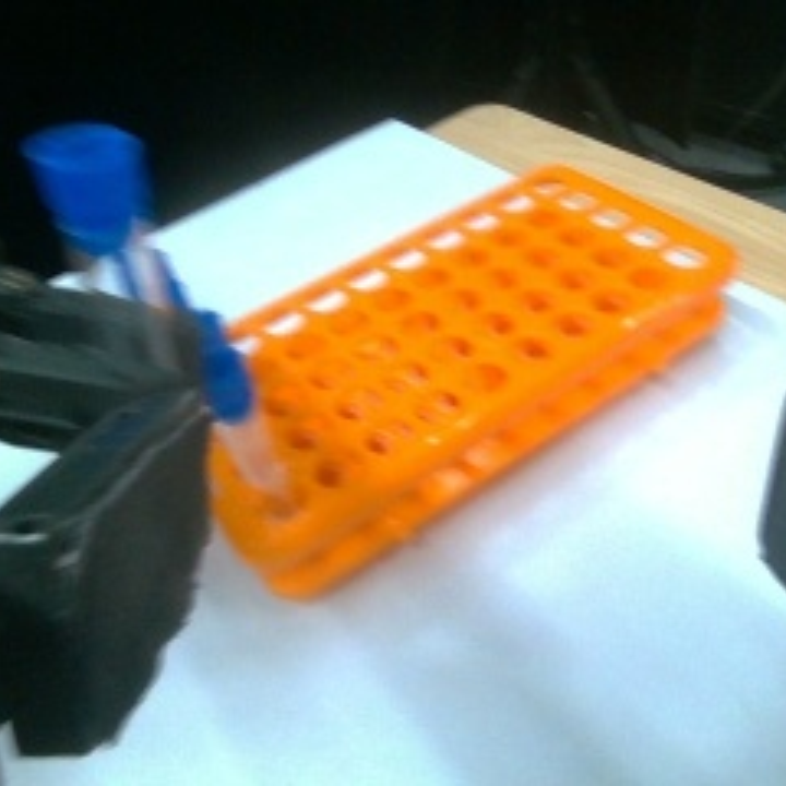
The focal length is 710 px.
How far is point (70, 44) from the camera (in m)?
0.842
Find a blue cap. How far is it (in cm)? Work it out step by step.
Location: (86, 155)
Opposite edges: (73, 125), (120, 244)
Apparent span = sqrt((120 - 73)^2 + (244 - 125)^2) = 128 px
Physical span: about 2.2 cm
Depth = focal length * physical span / apparent span = 710 * 2.2 / 128 = 12.2 cm
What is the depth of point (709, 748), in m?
0.218
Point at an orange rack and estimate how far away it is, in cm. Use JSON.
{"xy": [456, 345], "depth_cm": 29.7}
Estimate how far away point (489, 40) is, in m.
1.474
